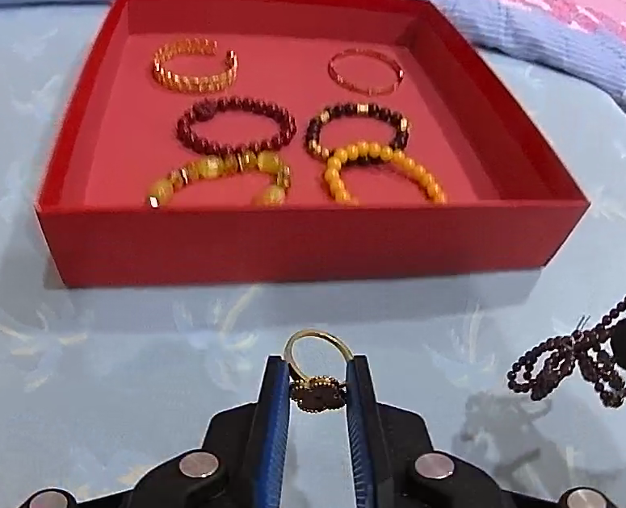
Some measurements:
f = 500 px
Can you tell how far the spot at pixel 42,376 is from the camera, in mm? about 170 millimetres
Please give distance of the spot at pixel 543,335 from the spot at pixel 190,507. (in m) about 0.201 metres
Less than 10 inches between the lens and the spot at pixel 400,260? yes
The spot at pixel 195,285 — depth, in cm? about 20.9 centimetres
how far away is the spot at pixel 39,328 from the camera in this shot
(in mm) about 182 millimetres
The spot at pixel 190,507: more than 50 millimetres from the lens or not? yes
